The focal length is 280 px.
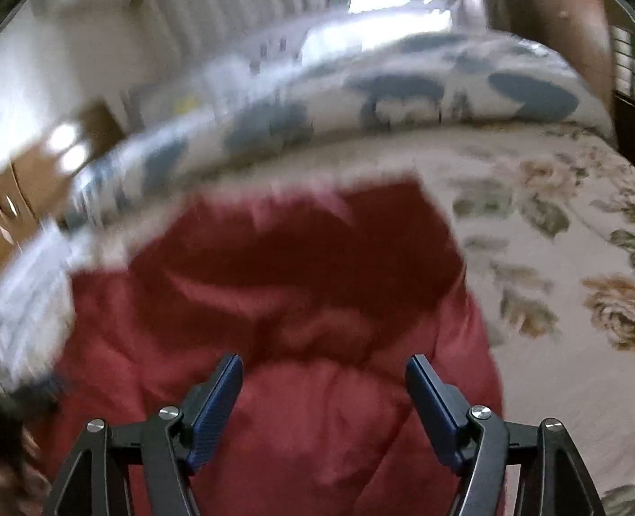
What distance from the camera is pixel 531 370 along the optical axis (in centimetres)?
15.9

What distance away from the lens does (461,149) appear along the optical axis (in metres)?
0.441

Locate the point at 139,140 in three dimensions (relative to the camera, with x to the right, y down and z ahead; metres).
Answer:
(-0.756, -0.520, 0.931)

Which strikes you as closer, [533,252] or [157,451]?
[157,451]

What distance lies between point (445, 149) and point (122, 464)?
57.0 cm

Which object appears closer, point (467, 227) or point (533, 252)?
point (533, 252)

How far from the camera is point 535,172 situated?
0.341 meters

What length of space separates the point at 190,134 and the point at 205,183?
173 millimetres

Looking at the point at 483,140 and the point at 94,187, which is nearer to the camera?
the point at 483,140

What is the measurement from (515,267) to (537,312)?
5.9 centimetres

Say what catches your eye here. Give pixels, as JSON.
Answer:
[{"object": "bedspread", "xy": [586, 268]}]

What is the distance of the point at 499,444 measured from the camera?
51 millimetres

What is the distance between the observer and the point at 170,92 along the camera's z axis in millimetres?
1189

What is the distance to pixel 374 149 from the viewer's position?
516 millimetres

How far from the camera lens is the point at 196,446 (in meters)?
0.060

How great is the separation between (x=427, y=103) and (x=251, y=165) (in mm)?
442

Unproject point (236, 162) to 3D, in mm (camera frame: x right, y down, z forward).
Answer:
(-209, -250, 672)

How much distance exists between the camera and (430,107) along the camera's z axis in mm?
524
